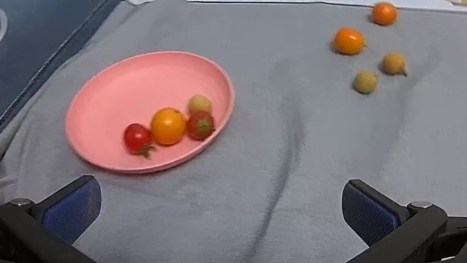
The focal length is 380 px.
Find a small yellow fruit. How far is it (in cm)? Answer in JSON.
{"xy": [365, 81], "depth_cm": 41.7}
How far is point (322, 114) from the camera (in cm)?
40.4
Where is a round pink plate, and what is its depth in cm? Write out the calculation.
Pixel: (138, 86)
Edges: (68, 139), (232, 85)
Span in pixels = √((232 − 68)² + (139 − 85)²) = 173 px
True span ≈ 19.7 cm
Distance from the camera = focal length × true span / span in pixels = 380 × 19.7 / 173 = 43.3 cm
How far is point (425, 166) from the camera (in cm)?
32.5
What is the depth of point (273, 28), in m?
0.559
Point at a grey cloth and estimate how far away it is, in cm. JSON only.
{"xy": [462, 137], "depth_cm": 34.2}
